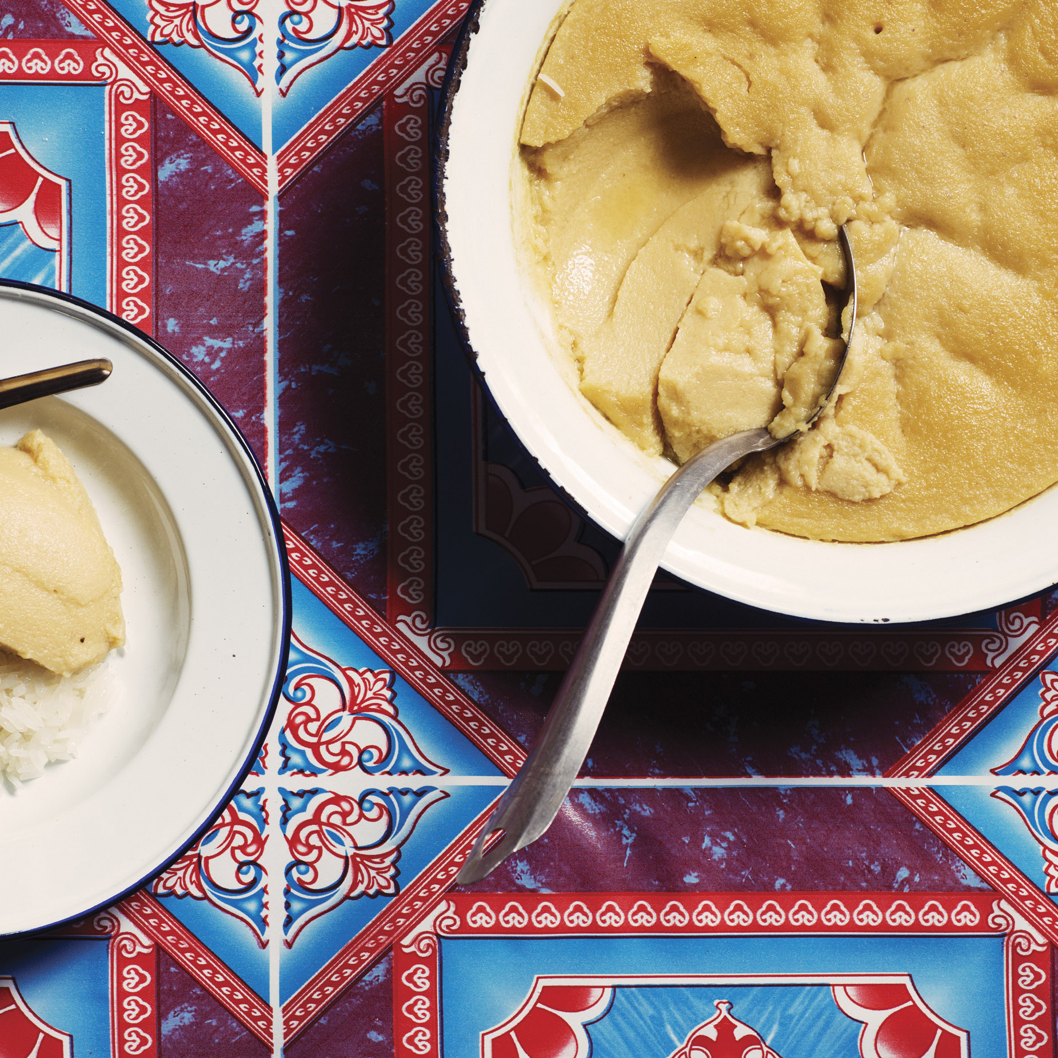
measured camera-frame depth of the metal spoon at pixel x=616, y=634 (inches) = 18
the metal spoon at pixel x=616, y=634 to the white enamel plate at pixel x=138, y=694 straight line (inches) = 6
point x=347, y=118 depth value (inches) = 22
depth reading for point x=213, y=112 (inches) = 22
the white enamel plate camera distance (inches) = 21
